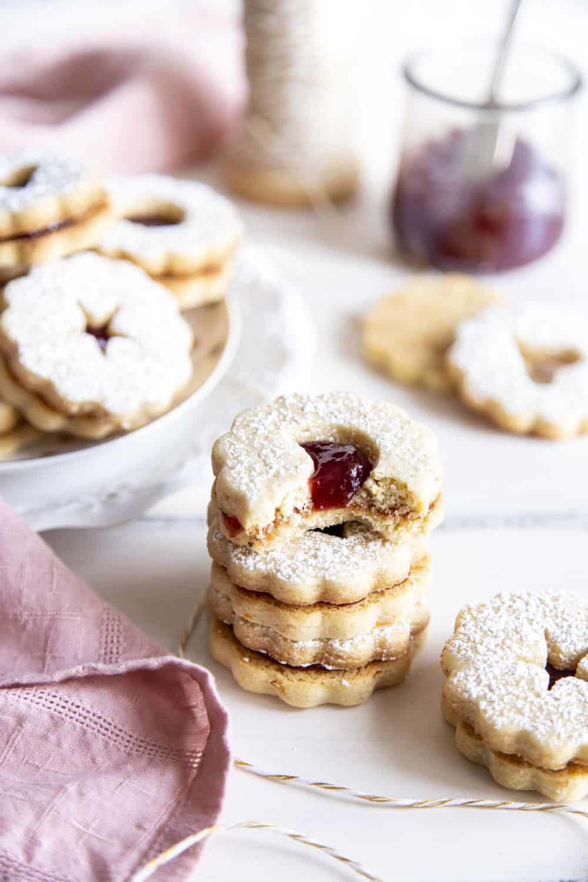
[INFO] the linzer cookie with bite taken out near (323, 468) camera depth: 37.8 centimeters
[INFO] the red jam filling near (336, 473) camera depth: 37.7 centimeters
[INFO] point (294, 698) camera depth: 38.4 centimeters
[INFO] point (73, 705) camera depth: 37.6 centimeters
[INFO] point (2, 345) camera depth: 44.0 centimeters
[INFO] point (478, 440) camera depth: 48.6 centimeters
